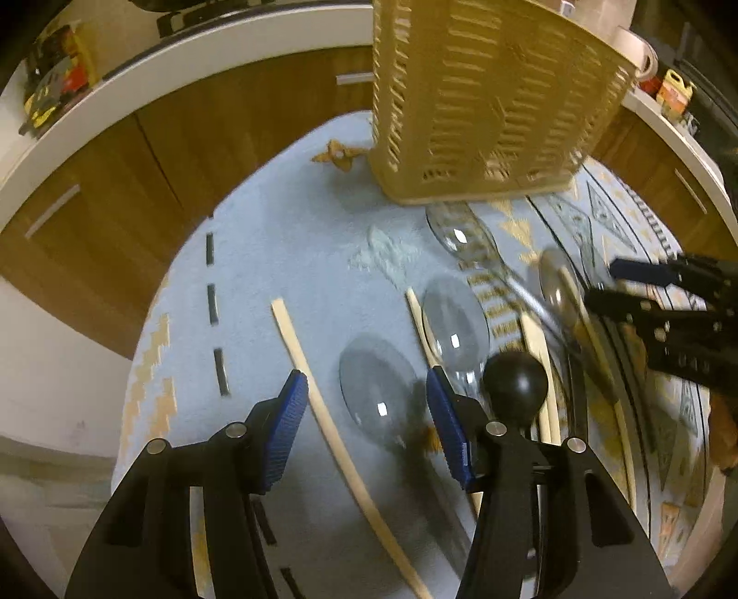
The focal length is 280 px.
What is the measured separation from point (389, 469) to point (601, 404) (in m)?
0.14

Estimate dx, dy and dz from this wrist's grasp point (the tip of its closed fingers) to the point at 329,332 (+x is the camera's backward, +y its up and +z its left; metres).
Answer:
(-0.011, 0.021, 0.020)

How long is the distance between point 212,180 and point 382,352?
12.73 inches

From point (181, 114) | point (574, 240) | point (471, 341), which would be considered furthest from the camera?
point (181, 114)

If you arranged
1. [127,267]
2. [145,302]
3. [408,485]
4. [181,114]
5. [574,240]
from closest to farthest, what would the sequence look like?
[408,485]
[574,240]
[181,114]
[127,267]
[145,302]

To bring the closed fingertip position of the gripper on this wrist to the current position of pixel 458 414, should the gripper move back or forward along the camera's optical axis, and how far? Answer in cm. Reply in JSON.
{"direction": "back", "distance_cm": 4.6}

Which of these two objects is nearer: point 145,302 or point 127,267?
point 127,267

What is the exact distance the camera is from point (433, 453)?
11.8 cm

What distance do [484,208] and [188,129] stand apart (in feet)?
1.03

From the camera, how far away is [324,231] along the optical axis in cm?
16.7

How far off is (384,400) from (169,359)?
0.12m

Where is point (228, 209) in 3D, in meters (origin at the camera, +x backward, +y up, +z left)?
(-0.175, 0.068, 0.099)

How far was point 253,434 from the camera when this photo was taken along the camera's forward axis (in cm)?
7.4

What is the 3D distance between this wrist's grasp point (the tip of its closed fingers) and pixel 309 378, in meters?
0.03

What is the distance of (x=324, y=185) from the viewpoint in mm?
184

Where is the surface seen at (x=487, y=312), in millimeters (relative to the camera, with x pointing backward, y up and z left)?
(-147, -4, -65)

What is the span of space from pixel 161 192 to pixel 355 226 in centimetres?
29.6

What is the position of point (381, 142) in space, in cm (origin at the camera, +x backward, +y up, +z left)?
(-16.1, 10.5, -0.8)

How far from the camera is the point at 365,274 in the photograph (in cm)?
15.5

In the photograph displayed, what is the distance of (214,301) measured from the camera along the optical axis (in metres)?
0.15

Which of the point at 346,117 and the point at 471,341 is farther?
the point at 346,117

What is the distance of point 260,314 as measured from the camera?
145 millimetres

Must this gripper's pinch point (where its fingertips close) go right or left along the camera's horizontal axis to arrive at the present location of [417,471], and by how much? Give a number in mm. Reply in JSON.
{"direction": "right", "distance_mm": 23}

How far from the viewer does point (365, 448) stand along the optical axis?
0.12 metres

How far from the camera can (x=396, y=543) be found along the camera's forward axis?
0.10 metres

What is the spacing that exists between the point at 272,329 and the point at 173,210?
308 mm

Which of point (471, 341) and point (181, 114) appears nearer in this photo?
point (471, 341)
